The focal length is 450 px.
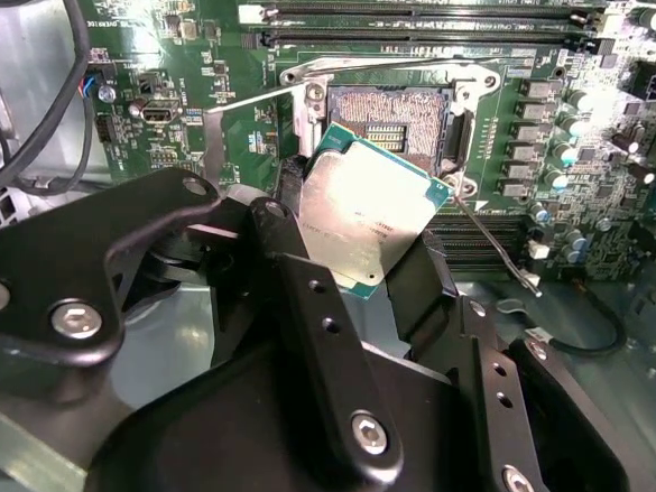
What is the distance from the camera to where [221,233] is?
0.111m

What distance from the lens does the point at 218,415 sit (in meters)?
0.065

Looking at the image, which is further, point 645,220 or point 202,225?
point 645,220

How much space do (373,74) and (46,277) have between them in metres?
0.172

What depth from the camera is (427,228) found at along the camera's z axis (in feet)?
0.820

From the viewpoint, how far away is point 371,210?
0.145 m

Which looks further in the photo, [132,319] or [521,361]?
[132,319]

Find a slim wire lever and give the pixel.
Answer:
(493,242)

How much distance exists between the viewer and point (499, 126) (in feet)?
0.719

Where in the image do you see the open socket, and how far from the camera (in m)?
[398, 112], 0.212 m

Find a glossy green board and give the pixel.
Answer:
(191, 68)

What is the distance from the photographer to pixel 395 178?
142mm

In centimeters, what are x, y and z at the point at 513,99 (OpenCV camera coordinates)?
(8.9, -7.1, 21.2)

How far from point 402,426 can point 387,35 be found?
0.562 feet

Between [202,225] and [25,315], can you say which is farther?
[202,225]

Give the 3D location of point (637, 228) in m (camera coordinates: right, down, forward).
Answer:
(0.173, -0.010, 0.247)

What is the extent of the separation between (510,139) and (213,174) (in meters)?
0.153

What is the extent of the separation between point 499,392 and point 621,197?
0.210 m

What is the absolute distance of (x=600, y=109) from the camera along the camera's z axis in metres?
0.216

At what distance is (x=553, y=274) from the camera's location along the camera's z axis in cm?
27.1
